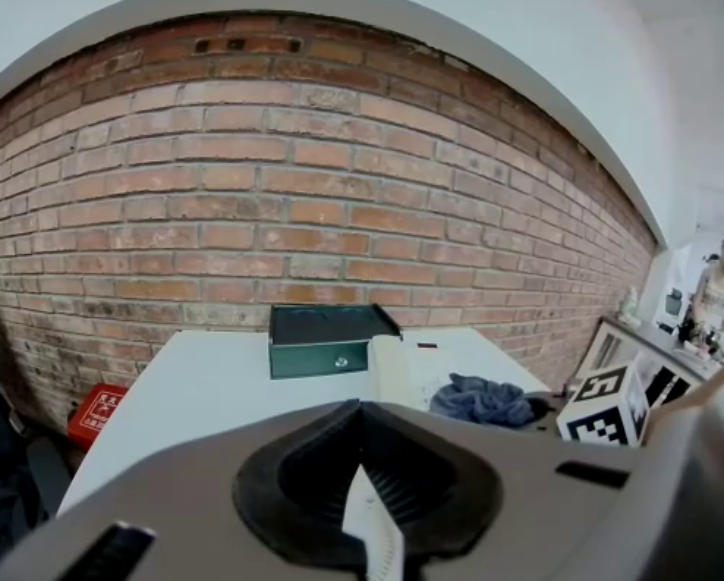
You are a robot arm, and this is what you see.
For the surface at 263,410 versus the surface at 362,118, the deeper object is the surface at 362,118.
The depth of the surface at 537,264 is 641 mm.
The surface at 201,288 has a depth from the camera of 423 mm.
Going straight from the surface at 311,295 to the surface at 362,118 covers 397 mm.
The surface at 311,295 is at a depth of 490 mm.
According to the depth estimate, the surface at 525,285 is 656 mm from the camera.
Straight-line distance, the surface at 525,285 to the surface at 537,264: 84 mm.
